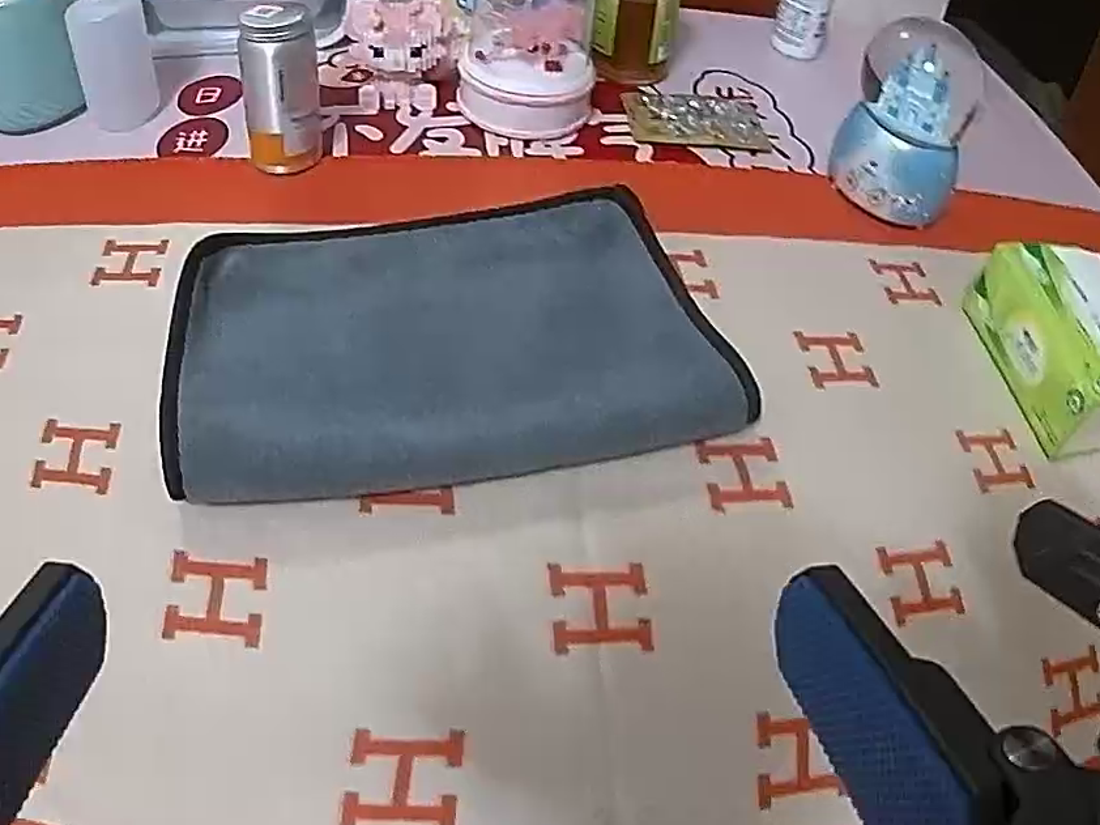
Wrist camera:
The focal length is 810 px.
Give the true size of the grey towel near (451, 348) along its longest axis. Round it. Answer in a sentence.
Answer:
The real-world length of the grey towel near (451, 348) comes to approximately 30 cm.
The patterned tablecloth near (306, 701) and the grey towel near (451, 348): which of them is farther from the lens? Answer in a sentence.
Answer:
Comparing the patterned tablecloth near (306, 701) with the grey towel near (451, 348), the object at greater depth is the grey towel.
